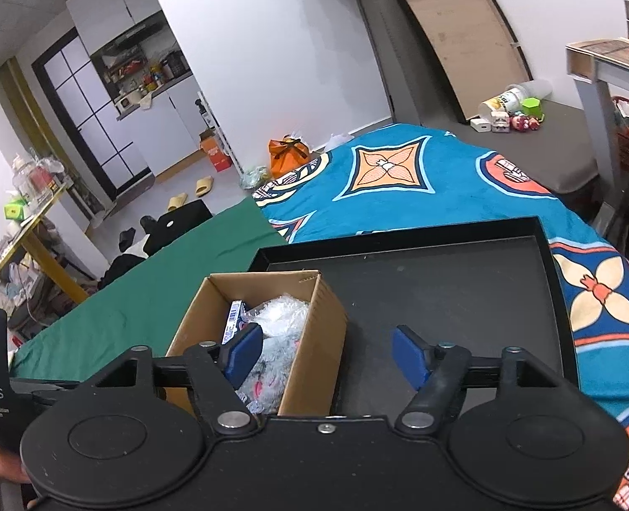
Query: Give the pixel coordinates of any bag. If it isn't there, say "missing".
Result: (282, 315)
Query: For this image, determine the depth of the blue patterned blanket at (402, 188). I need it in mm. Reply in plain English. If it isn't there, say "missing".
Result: From the lens, the blue patterned blanket at (402, 188) is about 494 mm away.
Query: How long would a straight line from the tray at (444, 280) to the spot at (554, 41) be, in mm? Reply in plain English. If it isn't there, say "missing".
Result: In the real scene, the tray at (444, 280) and the spot at (554, 41) are separated by 756 mm, point to point.
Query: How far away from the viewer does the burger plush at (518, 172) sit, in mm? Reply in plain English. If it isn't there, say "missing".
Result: missing
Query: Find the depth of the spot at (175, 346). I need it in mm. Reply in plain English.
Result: In this image, the depth of the spot at (175, 346) is roughly 286 mm.
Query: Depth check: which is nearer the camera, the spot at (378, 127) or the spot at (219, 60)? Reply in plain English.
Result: Of the spot at (378, 127) and the spot at (219, 60), nearest the camera position is the spot at (219, 60).
